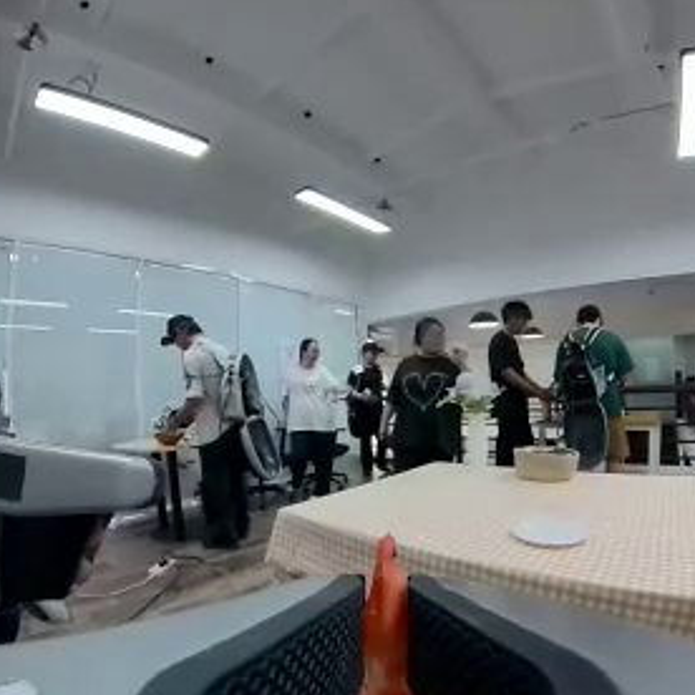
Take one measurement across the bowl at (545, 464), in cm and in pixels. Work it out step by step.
Actual size ~ 19.9 cm
Opposite edges: (514, 464), (577, 464)
Size in the image = 577 - 514 = 63 px
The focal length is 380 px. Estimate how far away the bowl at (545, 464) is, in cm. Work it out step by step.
Depth = focal length * actual size / size in the image = 380 * 19.9 / 63 = 120.0 cm
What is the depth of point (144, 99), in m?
2.436
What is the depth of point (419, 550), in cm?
67.4
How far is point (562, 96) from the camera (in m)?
2.828
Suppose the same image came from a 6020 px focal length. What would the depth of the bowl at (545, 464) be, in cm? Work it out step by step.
Depth = focal length * actual size / size in the image = 6020 * 19.9 / 63 = 1901.6 cm
